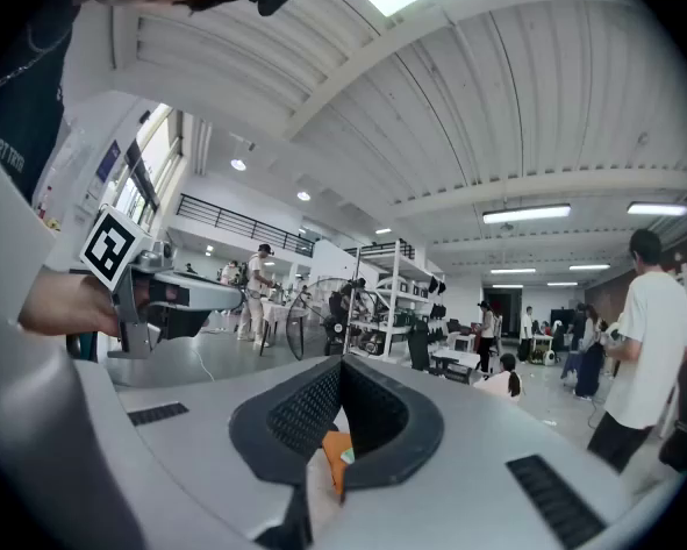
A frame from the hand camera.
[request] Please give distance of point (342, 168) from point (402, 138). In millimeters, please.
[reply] 839 millimeters
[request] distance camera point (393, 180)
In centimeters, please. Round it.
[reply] 226 centimeters
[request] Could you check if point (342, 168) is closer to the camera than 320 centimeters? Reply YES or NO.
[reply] YES
